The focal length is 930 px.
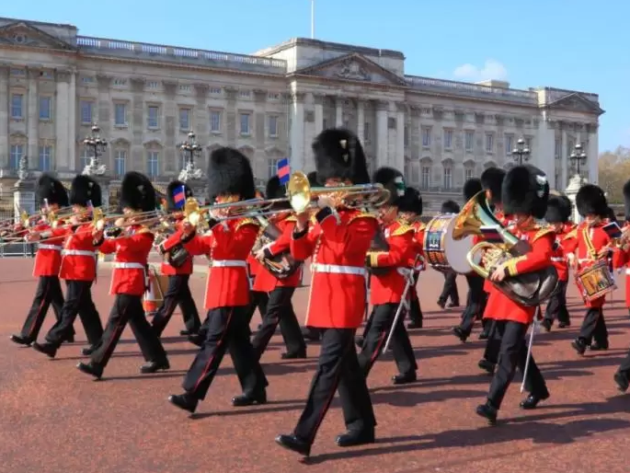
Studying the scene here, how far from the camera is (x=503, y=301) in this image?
6093 mm

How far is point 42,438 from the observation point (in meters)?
5.53

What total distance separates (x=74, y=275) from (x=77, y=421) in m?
2.43

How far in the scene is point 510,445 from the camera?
208 inches

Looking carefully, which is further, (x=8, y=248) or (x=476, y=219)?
(x=8, y=248)

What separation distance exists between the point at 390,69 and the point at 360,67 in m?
2.94

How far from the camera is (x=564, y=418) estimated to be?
19.8 feet

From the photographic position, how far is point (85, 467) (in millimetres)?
4896

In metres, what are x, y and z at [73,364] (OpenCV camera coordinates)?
(-2.11, 1.12, 8.18)

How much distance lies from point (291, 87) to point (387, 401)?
57.5 m

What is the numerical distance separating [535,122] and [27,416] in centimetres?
7175

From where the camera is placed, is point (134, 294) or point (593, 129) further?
point (593, 129)

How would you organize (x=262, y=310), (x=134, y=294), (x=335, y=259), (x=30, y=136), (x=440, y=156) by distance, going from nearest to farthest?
(x=335, y=259)
(x=134, y=294)
(x=262, y=310)
(x=30, y=136)
(x=440, y=156)

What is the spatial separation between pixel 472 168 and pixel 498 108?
533 cm

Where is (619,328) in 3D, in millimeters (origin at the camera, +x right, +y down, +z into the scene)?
(3666, 1101, 11020)

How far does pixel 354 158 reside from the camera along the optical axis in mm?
5536

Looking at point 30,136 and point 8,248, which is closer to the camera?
point 8,248

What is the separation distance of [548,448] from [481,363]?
8.59ft

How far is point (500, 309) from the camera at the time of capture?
605cm

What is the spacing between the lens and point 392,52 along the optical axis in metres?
66.8

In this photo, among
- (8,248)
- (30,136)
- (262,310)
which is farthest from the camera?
(30,136)

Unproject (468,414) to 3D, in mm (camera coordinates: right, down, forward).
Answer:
(1030, 1193, 6160)

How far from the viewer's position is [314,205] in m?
4.91
